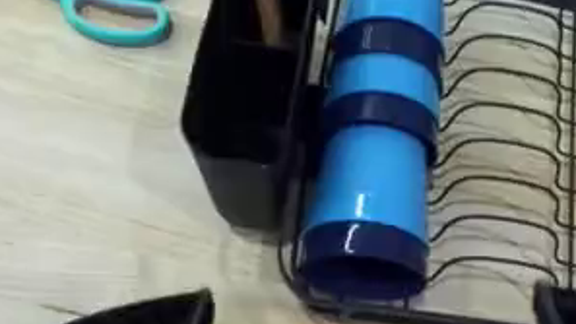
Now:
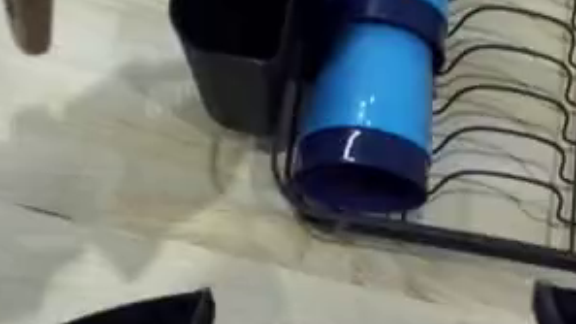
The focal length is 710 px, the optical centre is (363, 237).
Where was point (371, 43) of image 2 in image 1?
[368, 143]
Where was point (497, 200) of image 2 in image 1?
[496, 284]
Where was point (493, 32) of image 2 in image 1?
[484, 126]
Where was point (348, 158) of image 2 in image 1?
[348, 249]
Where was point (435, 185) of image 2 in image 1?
[435, 271]
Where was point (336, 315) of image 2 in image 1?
out of view
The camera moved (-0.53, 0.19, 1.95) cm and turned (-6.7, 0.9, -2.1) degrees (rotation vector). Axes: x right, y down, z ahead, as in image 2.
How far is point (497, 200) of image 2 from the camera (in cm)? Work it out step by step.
Match in image 1: (496, 284)
Lens distortion: small
With the camera's turn undone = (496, 284) rotated by (6.7, -0.9, 2.1) degrees = (484, 205)
Parallax in x = 484 - 497 = -13 px
Pixels from centre = 484 - 363 = 121 px
Depth = (focal length × move right - pixels from centre × move ahead) / parallax = (710 × (-0.53) - 121 × 1.95) / (-13) = (-376.3 - 235.95) / (-13) = -612.25 / (-13) = 47.1 cm
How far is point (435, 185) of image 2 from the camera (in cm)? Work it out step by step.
Match in image 1: (435, 271)
Lens distortion: small
With the camera's turn undone = (435, 271) rotated by (6.7, -0.9, 2.1) degrees = (424, 190)
Parallax in x = 424 - 435 = -11 px
Pixels from centre = 424 - 363 = 61 px
Depth = (focal length × move right - pixels from centre × move ahead) / parallax = (710 × (-0.53) - 61 × 1.95) / (-11) = (-376.3 - 118.95) / (-11) = -495.25 / (-11) = 45.0 cm
